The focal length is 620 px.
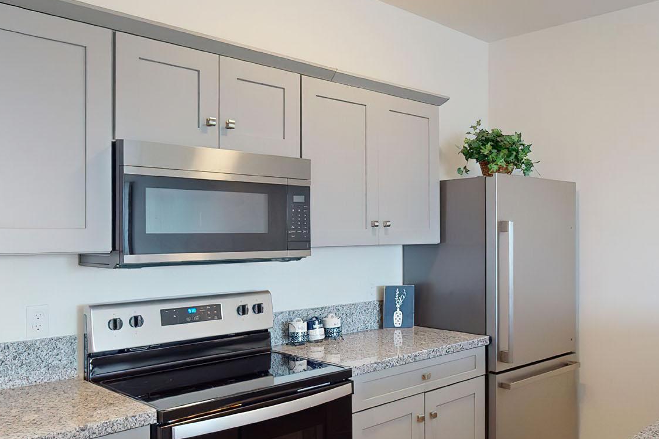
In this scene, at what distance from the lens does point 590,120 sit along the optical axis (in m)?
3.36

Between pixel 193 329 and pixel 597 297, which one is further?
pixel 597 297

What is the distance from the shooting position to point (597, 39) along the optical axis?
333cm

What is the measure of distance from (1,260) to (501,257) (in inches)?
78.7

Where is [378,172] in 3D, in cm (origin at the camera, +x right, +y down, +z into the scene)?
(25, -22, 295)

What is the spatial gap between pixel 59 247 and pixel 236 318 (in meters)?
0.81

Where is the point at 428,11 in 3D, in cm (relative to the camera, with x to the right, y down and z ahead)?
(57, -117, 348)

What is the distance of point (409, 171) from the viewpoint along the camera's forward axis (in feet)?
10.1

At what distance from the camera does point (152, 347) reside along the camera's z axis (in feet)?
8.23

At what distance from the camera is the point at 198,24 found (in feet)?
9.00

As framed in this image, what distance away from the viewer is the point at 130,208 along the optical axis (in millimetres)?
2200

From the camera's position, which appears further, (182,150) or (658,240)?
(658,240)

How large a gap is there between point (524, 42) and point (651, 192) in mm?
1263

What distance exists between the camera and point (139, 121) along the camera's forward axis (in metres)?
2.28

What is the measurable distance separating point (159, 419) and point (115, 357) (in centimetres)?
57

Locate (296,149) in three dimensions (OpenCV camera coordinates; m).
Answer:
(-0.11, -0.29, 2.67)

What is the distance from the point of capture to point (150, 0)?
8.63 ft

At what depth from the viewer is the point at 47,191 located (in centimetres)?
211

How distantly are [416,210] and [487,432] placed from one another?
3.78ft

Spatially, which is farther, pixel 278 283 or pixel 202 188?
pixel 278 283

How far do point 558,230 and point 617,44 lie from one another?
3.59 feet
